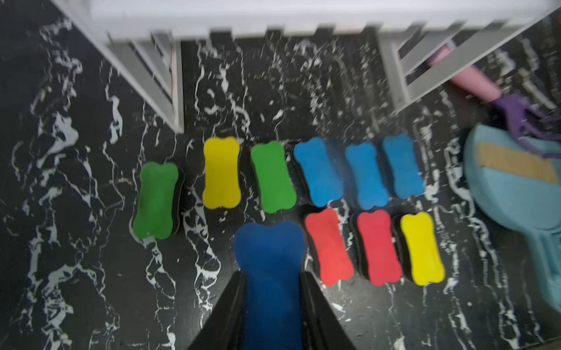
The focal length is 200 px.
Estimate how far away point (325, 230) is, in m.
0.209
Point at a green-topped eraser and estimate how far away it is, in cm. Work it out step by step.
Pixel: (277, 191)
Opposite edges: (257, 180), (288, 173)
Span in pixels = sqrt((288 - 257)^2 + (180 - 173)^2) = 32 px
Actual span: about 3.4 cm
Depth = focal length * actual span / span in pixels = 200 * 3.4 / 32 = 21.2 cm
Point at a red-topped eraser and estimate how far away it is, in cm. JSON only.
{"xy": [372, 222], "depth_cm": 21.6}
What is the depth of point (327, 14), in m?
0.108
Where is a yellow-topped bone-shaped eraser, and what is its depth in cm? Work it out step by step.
Pixel: (223, 193)
Opposite edges: (220, 138), (222, 206)
Span in pixels = sqrt((222 - 220)^2 + (206 - 138)^2) = 68 px
Actual span: about 6.9 cm
Depth = focal length * actual span / span in pixels = 200 * 6.9 / 68 = 20.3 cm
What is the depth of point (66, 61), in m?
0.231
